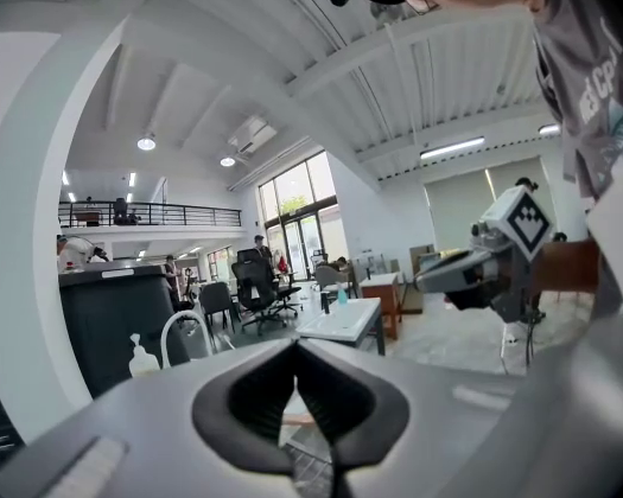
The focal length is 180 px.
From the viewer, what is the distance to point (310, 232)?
228.10 inches

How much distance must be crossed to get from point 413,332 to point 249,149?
261.37 inches

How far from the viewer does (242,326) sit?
2416 millimetres

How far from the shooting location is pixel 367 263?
3942 millimetres

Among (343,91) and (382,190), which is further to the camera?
(382,190)

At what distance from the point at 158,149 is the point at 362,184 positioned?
20.740ft

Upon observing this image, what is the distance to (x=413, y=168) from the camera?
411.5 cm

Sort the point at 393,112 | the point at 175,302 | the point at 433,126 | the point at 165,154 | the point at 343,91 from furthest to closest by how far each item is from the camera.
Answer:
the point at 165,154, the point at 175,302, the point at 433,126, the point at 393,112, the point at 343,91

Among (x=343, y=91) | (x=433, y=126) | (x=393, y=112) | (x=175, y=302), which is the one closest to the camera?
(x=343, y=91)

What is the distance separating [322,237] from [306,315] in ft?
10.504

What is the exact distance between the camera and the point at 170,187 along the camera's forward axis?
186.43 inches

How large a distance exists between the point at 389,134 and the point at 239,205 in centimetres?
629.3

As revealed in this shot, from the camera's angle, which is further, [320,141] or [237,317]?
[237,317]

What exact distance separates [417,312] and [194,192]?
286.01 inches

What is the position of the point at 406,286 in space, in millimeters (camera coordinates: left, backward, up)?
(-2357, -4180, -912)

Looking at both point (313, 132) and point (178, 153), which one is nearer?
point (313, 132)

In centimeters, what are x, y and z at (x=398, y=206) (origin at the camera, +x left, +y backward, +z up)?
(-225.2, -441.7, 108.5)

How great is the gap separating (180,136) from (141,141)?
1.243 m

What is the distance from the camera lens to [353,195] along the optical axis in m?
4.909

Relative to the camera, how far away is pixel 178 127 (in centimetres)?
373.7

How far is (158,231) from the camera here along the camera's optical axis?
4333mm

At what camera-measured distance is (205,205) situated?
585.2 centimetres

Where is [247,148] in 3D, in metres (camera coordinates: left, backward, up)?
(1.925, -4.898, 3.138)
